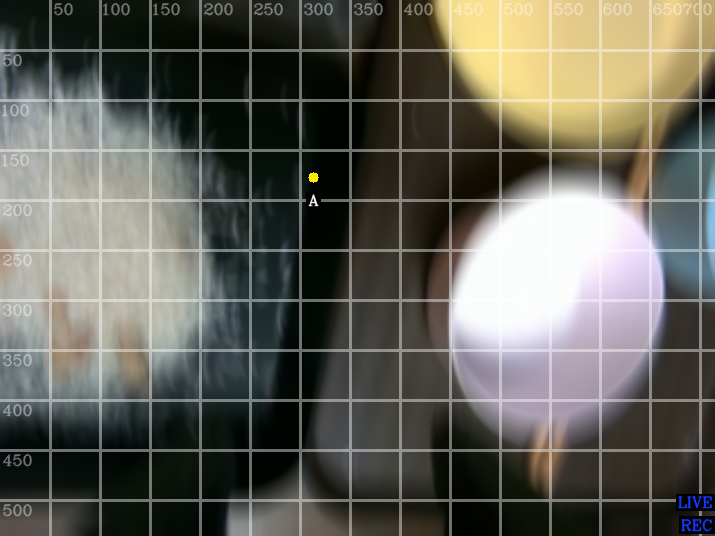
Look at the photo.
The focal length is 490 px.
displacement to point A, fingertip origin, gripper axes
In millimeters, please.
left: 7 mm, up: 10 mm and forward: 154 mm

